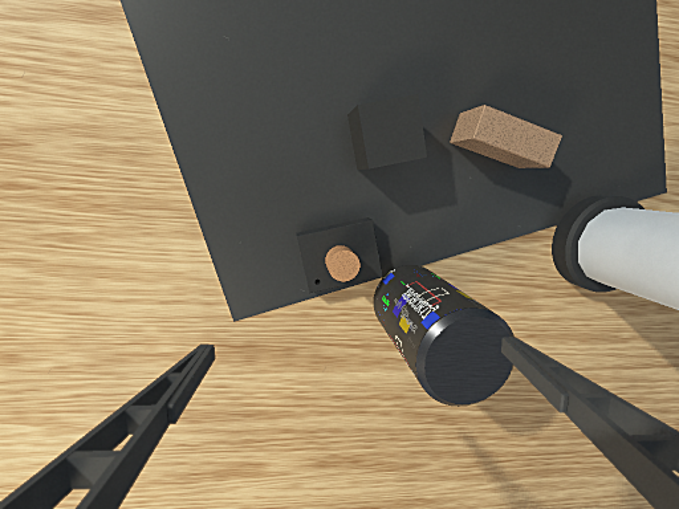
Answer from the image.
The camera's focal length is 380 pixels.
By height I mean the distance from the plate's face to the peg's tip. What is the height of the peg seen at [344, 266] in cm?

2.1

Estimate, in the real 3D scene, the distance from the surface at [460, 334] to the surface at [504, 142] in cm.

15.6

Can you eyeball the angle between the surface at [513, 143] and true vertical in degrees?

89

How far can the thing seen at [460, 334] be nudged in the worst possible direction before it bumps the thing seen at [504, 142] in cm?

10.9

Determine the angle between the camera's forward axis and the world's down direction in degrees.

14

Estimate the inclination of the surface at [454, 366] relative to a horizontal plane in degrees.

0

